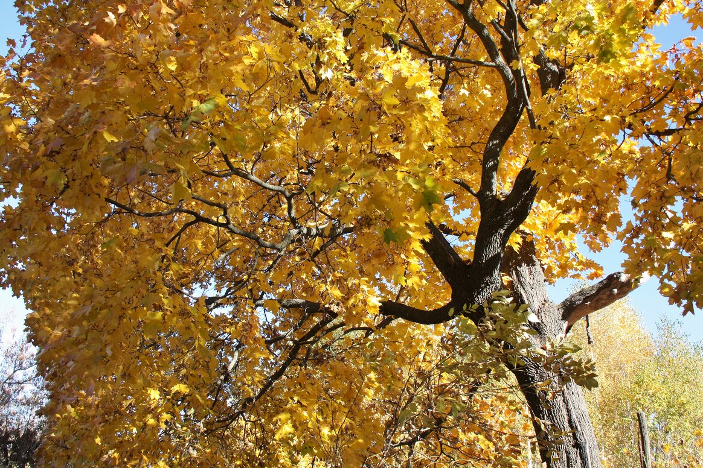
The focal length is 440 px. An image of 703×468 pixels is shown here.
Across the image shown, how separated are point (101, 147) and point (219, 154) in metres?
2.04

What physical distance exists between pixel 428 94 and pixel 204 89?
4.25 feet

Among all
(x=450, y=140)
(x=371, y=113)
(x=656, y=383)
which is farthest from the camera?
(x=656, y=383)

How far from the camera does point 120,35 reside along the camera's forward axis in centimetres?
244

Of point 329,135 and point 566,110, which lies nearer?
point 329,135

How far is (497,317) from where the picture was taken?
11.2ft

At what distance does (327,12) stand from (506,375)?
153 inches

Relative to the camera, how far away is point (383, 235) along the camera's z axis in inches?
92.3

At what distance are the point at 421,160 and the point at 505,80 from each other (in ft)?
7.84

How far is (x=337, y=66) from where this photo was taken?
3.80m

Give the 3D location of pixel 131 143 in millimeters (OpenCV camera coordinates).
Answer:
(-1005, -414, 2012)

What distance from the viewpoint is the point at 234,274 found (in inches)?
193

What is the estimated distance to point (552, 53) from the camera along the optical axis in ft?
12.9

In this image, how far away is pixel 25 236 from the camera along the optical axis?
8.99 feet

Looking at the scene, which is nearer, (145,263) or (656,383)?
(145,263)

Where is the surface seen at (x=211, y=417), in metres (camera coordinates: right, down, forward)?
(-1.47, 1.93, 4.61)

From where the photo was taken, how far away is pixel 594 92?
3.96 meters

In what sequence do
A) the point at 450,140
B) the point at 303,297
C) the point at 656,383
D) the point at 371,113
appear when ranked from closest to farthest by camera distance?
the point at 371,113
the point at 450,140
the point at 303,297
the point at 656,383

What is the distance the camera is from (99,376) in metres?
2.59

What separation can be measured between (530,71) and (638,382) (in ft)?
70.0

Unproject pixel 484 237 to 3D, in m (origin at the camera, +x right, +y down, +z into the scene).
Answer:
(1.42, 0.04, 4.69)

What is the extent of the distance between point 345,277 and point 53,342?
6.90ft

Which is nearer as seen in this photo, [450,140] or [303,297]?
[450,140]
